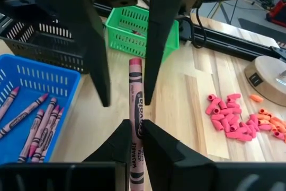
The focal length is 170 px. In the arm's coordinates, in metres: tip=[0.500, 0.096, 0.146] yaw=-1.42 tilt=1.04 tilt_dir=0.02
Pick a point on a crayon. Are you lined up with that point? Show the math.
Crayon: pixel (136, 114)
Where the gripper would land if it went straight down: (139, 125)
Error right in the picture ≈ -0.004 m
Error up in the picture ≈ 0.004 m
Picture right, in the arm's axes = (cos(yaw), sin(yaw)) = (cos(-1.42), sin(-1.42)) = (0.150, -0.989)
Picture up, in the arm's axes = (-sin(yaw), cos(yaw)) = (0.989, 0.150)
Move = error right × picture right + error up × picture up = -0.004 × (0.150, -0.989) + 0.004 × (0.989, 0.150) = (0.003, 0.005) m
Target = tip + move = (0.500, 0.096) + (0.003, 0.005) = (0.503, 0.101) m
Length of the move = √(0.003² + 0.005²) = 0.006 m
Lined up (within 0.02 m)? 0.006 < 0.02, so yes
